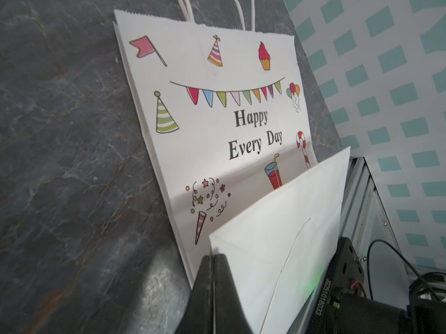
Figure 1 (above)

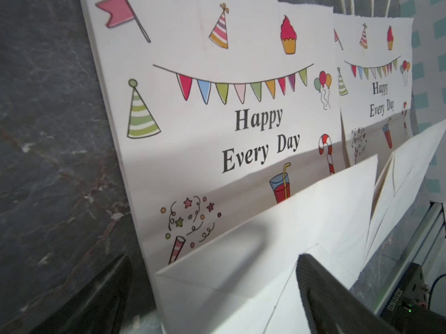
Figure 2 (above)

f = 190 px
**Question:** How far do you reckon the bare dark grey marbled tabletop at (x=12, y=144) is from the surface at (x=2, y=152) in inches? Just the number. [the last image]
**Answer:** 0.2

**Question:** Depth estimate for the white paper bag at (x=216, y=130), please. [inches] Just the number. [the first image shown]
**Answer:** 6.5

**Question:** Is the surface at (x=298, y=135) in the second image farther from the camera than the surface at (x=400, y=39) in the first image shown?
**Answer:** No.

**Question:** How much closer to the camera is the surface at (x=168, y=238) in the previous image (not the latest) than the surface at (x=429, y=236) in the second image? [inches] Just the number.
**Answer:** 10.2

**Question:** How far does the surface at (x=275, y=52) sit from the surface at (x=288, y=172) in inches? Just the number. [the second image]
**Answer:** 3.5

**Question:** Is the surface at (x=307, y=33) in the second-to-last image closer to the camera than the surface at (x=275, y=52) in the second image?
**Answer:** No.

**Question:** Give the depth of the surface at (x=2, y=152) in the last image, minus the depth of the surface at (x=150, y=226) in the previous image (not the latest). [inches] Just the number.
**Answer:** -1.8

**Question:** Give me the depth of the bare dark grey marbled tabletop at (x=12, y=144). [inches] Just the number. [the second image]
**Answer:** 2.9

